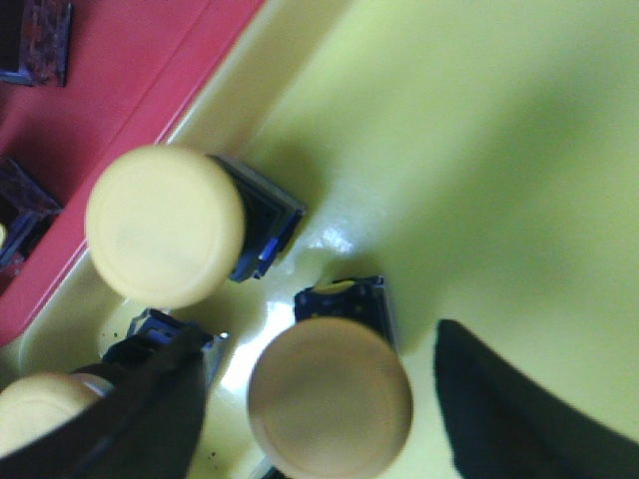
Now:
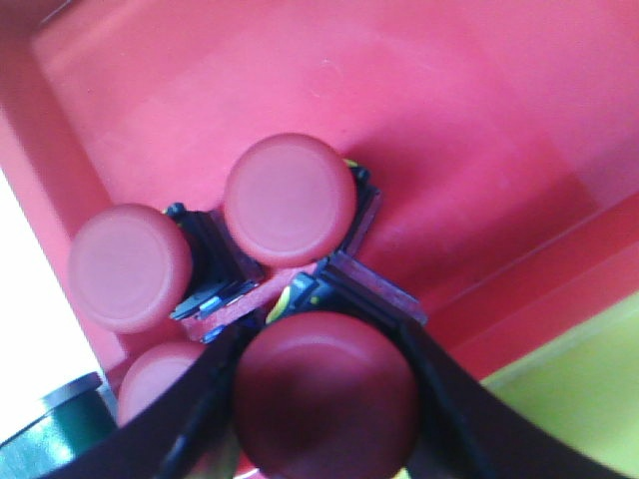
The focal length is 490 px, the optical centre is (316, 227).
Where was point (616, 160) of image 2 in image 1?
out of view
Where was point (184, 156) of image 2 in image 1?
out of view
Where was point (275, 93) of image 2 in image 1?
out of view
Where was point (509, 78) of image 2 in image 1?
out of view
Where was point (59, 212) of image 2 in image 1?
out of view
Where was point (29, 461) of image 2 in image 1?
out of view
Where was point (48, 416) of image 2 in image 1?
out of view
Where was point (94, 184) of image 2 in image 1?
out of view
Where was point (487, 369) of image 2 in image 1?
[176, 111]
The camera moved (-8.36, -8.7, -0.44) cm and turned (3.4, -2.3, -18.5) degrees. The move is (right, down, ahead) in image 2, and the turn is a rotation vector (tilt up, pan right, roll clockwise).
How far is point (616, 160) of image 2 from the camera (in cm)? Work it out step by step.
Match in image 1: out of view, so can't triangulate
Depth ≈ 18.8 cm
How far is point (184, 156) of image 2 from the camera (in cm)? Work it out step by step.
Match in image 1: out of view, so can't triangulate
Depth ≈ 22.3 cm
